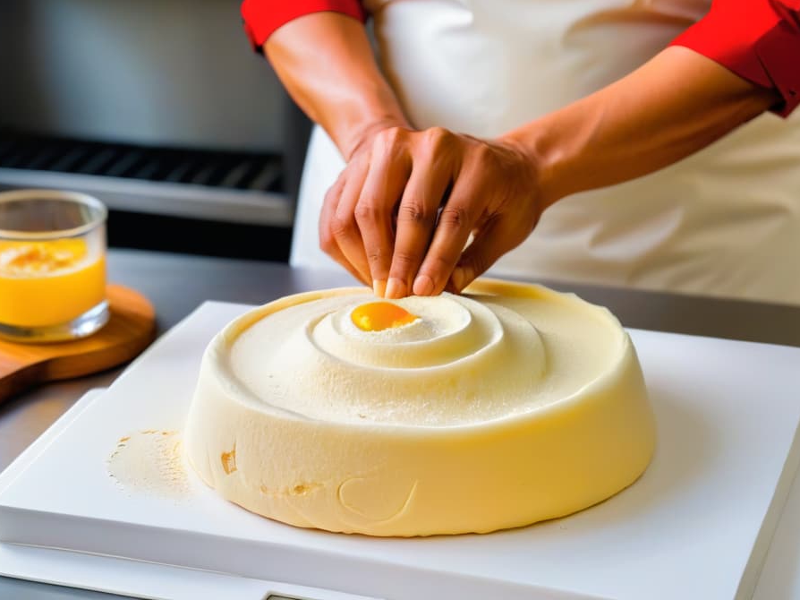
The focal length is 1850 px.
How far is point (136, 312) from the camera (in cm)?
132.0
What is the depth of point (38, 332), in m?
1.264
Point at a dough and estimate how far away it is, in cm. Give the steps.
Pixel: (420, 408)
Edge pixels: (189, 419), (647, 405)
Size in pixels = √((647 - 189)² + (419 - 405)²) = 458 px
Physical size ≈ 26.5 cm
Distance from the camera = focal length · physical size / size in pixels = 1850 · 26.5 / 458 = 107.0 cm
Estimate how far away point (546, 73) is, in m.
1.419
